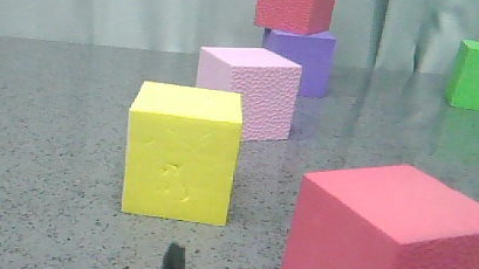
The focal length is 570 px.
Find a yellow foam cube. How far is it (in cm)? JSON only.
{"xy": [185, 129], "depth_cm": 30.2}
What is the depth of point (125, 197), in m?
0.323
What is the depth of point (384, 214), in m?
0.219
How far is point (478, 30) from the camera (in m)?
0.746
